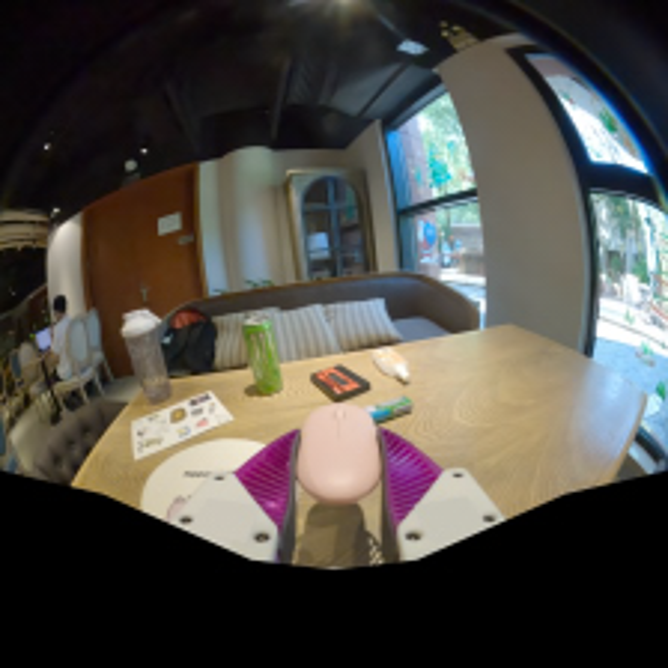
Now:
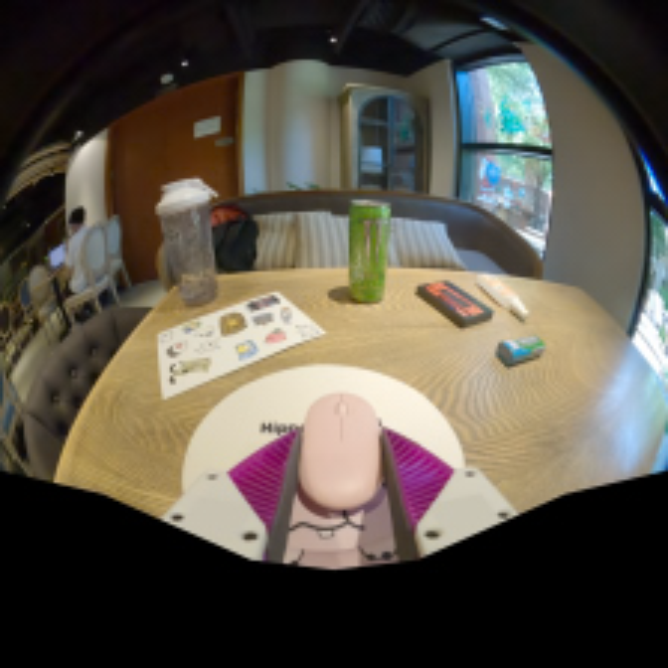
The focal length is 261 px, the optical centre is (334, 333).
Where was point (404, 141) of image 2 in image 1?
[348, 220]
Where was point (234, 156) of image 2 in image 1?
[195, 254]
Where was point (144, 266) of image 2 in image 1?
[123, 362]
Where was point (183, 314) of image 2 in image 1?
[148, 408]
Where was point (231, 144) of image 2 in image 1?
[191, 242]
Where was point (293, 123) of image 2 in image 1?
[245, 217]
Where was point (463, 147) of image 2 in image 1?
[400, 213]
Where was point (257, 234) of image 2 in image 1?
[216, 335]
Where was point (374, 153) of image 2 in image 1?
[319, 239]
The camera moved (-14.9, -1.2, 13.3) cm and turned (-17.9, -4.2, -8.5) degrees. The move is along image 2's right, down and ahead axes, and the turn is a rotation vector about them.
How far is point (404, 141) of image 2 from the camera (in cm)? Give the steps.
Same point in image 1: (348, 220)
Lens distortion: too large to triangulate
Depth by eye ≈ 201.7 cm
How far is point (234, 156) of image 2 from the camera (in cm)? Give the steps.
Same point in image 1: (195, 254)
Lens distortion: too large to triangulate
Depth by eye ≈ 218.2 cm
